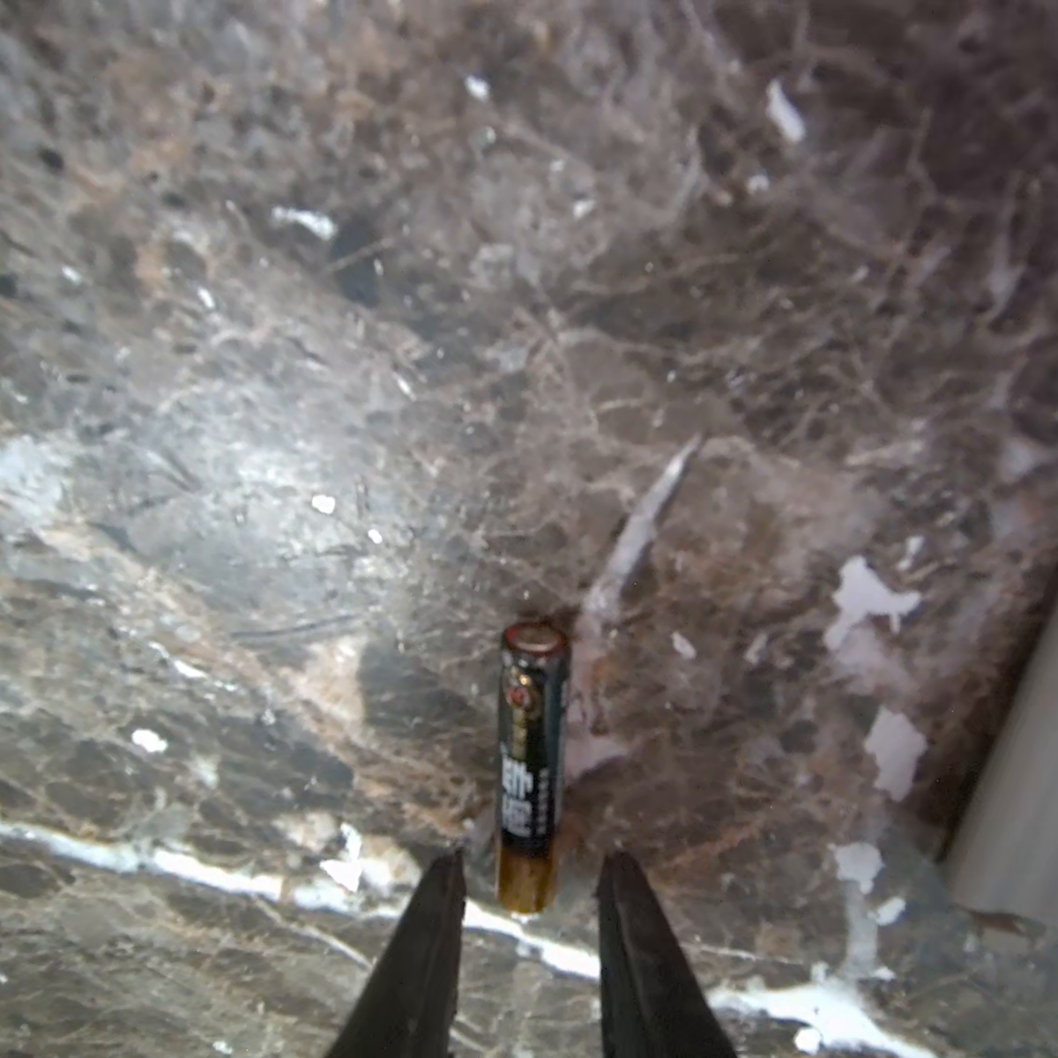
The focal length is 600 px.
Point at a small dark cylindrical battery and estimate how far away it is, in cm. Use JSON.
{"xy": [536, 648], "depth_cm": 8.2}
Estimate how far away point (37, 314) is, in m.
0.081
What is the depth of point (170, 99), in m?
0.072
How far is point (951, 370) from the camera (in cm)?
7.4
